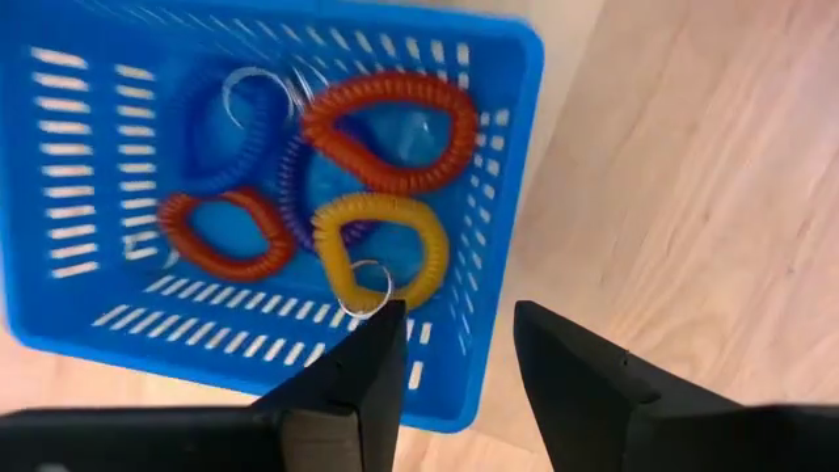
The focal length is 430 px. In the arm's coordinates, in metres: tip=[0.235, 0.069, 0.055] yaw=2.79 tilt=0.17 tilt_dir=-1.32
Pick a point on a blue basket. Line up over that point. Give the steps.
Blue basket: pixel (505, 156)
Going straight down, the gripper lands at: (462, 292)
Offset right in the picture ~ 0.010 m
Offset up in the picture ~ 0.040 m
Picture right, in the arm's axes = (cos(yaw), sin(yaw)) = (cos(2.79), sin(2.79)) = (-0.939, 0.344)
Picture up, in the arm's axes = (-sin(yaw), cos(yaw)) = (-0.344, -0.939)
Move = offset right * picture right + offset up * picture up = 0.010 * (-0.939, 0.344) + 0.040 * (-0.344, -0.939) = (-0.023, -0.034) m
Target = tip + move = (0.235, 0.069) + (-0.023, -0.034) = (0.212, 0.035) m
Length of the move = sqrt((-0.023)**2 + (-0.034)**2) = 0.041 m
Already lined up (within 0.02 m)? 0.041 >= 0.02, so no
